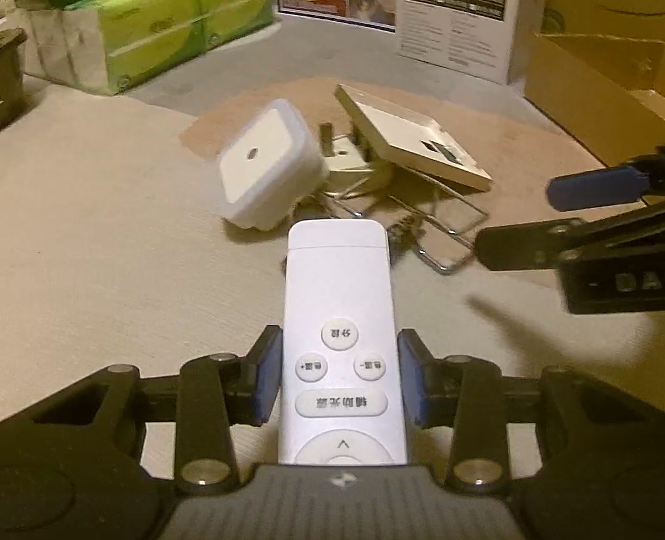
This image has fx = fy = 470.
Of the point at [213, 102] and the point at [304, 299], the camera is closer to the point at [304, 299].
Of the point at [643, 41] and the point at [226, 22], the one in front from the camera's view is the point at [643, 41].
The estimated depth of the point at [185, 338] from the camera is 0.208 m.
